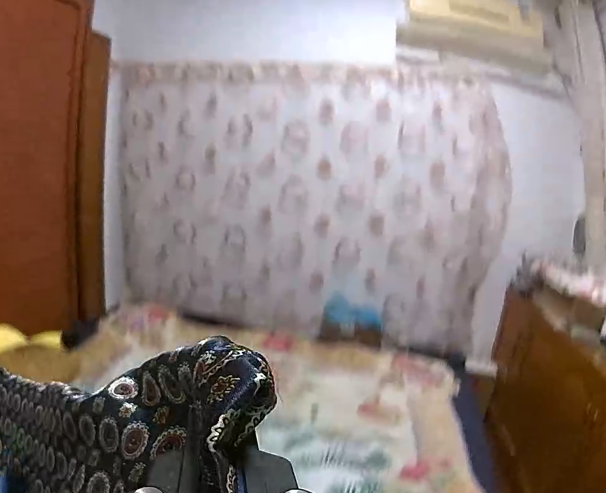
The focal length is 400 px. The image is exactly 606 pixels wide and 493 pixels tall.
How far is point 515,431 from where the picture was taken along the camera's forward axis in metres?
1.623

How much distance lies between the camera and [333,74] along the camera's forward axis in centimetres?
213.2

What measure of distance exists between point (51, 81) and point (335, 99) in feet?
4.782

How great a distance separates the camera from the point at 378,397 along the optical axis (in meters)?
1.260

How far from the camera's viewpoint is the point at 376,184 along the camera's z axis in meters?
2.195

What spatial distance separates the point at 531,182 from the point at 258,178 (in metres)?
1.594

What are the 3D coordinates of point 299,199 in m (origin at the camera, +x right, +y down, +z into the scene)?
(-0.018, -0.262, 2.263)

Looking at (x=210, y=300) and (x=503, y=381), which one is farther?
(x=210, y=300)

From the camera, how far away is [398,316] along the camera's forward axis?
7.299ft

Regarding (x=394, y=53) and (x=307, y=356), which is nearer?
(x=307, y=356)

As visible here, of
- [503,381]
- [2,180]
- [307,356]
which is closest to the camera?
[2,180]

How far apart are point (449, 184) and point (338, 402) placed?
1413 mm

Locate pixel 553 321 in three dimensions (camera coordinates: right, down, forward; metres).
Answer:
(1.137, 0.268, 1.528)

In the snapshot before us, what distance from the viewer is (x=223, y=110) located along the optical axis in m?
2.242

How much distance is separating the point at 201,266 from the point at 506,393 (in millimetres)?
1915

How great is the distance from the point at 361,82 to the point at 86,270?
1720mm

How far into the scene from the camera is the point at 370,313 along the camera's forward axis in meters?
2.198

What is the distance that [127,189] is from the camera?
7.814ft

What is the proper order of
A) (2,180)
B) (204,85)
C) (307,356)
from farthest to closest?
(204,85)
(307,356)
(2,180)

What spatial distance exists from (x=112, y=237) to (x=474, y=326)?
231.9 cm

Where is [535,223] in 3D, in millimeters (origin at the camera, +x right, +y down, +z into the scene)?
(1374, -185, 2081)

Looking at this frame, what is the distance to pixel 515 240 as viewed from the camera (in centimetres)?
210.9

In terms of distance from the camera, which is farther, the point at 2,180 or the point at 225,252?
the point at 225,252
